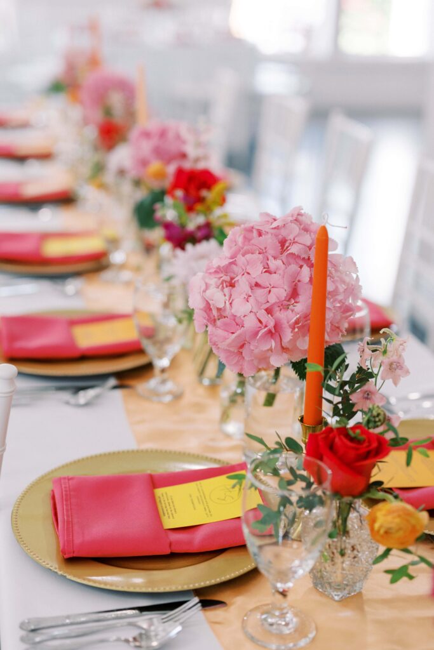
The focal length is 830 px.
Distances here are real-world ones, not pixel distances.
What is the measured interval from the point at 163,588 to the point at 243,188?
255 cm

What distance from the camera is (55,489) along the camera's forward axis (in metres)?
1.04

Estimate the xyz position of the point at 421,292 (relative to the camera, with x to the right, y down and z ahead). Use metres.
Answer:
(0.55, -0.09, 2.23)

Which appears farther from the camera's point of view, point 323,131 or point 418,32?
point 418,32

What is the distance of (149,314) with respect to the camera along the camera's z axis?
1407 mm

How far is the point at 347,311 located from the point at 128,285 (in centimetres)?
109

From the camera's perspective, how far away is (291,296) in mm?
987

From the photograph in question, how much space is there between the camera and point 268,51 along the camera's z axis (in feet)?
37.3

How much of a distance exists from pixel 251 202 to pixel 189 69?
19.3 feet

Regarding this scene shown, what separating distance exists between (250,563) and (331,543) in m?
0.11

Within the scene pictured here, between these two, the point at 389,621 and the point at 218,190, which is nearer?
the point at 389,621

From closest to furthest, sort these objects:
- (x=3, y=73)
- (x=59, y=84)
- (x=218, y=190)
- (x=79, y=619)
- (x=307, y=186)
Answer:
(x=79, y=619) → (x=218, y=190) → (x=59, y=84) → (x=307, y=186) → (x=3, y=73)

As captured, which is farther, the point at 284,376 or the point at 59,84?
the point at 59,84

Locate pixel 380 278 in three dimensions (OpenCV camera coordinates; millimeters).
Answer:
(929, -262, 4746)

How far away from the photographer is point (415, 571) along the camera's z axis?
975mm

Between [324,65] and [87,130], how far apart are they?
9385 mm

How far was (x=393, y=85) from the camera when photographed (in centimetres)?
1185

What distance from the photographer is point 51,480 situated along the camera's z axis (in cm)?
110

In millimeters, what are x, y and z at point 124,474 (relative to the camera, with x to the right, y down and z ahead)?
(-122, 199, 1107)

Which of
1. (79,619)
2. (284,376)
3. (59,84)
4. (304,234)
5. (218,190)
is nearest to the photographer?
(79,619)

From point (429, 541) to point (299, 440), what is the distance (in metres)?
0.27

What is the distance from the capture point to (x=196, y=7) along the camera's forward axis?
1006 centimetres

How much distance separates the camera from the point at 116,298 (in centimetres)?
192
